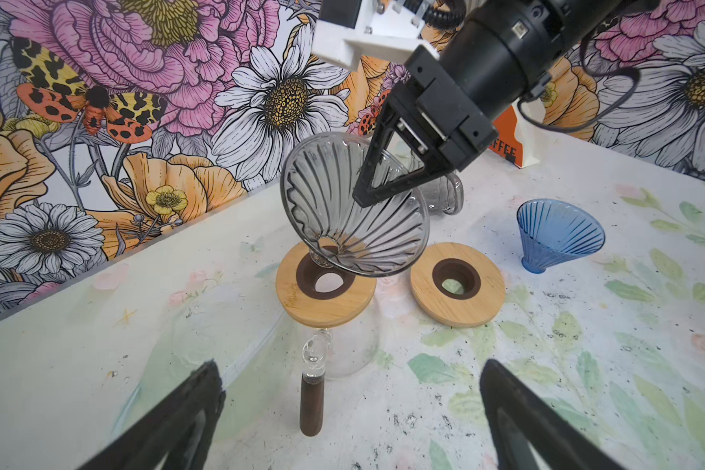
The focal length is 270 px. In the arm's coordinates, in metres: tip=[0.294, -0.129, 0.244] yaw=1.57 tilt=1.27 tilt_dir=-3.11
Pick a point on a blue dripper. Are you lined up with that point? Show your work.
Blue dripper: at (558, 234)
Going straight down, the gripper lands at: (372, 469)
Error right in the picture ≈ 0.271 m
Error up in the picture ≈ 0.222 m
Picture right, in the arm's axes = (cos(yaw), sin(yaw)) = (cos(1.57), sin(1.57)) = (0.001, 1.000)
Picture up, in the arm's axes = (-sin(yaw), cos(yaw)) = (-1.000, 0.001)
Move = error right · picture right + error up · picture up = 0.271 · (0.001, 1.000) + 0.222 · (-1.000, 0.001) = (-0.222, 0.271) m
Goal = tip + move = (0.294, -0.129) + (-0.222, 0.271) = (0.072, 0.142) m
Length of the move = √((-0.222)² + 0.271²) = 0.350 m
Lined up (within 0.02 m)? 0.350 ≥ 0.02, so no
